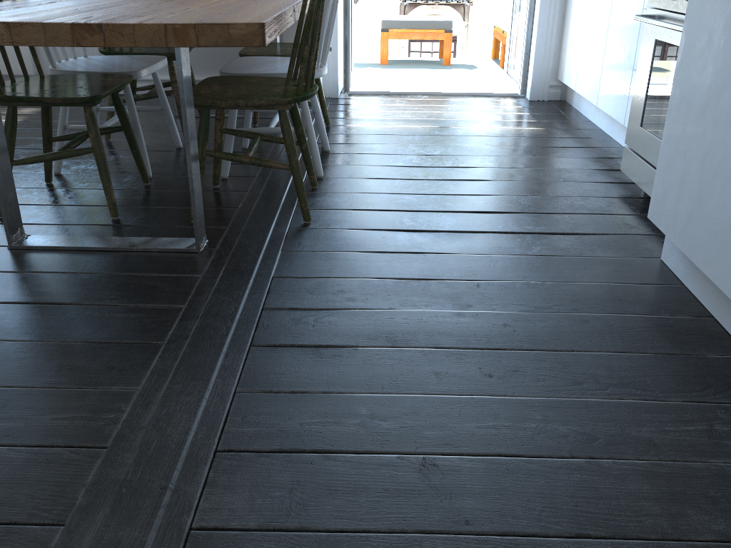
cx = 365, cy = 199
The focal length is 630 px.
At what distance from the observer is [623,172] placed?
2573mm

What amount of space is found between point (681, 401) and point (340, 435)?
74 cm

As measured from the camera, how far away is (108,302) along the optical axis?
1.70 metres

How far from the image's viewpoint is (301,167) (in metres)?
2.78

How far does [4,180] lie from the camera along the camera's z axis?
1.95m

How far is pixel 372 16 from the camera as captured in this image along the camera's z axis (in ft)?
39.0

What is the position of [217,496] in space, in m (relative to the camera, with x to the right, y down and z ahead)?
(-0.26, 0.52, 1.10)

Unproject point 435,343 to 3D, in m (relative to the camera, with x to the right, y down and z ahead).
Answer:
(0.17, 0.35, 1.53)

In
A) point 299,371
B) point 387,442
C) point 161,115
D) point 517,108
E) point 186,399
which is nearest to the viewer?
point 387,442

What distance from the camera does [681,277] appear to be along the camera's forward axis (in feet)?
6.05

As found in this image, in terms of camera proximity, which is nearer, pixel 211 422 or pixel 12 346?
pixel 211 422

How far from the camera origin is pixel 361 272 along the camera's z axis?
6.15 ft

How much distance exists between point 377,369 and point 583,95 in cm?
262

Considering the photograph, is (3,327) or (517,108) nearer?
(3,327)

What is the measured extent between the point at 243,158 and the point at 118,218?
51 centimetres

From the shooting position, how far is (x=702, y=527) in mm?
1050

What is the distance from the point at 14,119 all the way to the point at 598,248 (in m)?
2.01

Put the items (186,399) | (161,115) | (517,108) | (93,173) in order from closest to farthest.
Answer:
1. (186,399)
2. (93,173)
3. (161,115)
4. (517,108)

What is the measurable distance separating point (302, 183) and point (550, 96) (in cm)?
247

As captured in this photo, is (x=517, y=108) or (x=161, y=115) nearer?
(x=161, y=115)

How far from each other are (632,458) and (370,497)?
509 millimetres

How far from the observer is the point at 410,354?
1.49m

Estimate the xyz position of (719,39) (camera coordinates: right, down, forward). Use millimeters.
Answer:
(864, -390, 1535)
